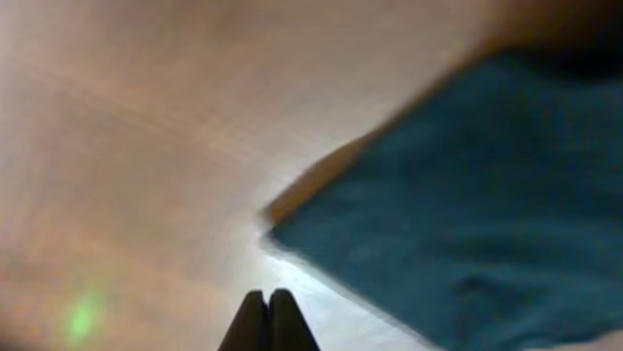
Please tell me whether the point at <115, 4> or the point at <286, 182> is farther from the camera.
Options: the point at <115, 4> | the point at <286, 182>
the point at <286, 182>
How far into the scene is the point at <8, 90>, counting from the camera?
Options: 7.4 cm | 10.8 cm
10.8 cm
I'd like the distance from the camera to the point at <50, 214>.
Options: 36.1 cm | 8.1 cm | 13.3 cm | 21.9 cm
13.3 cm
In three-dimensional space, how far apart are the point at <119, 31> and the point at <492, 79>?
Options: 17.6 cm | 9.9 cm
9.9 cm
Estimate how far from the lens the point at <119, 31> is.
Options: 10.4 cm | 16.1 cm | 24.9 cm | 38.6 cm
10.4 cm
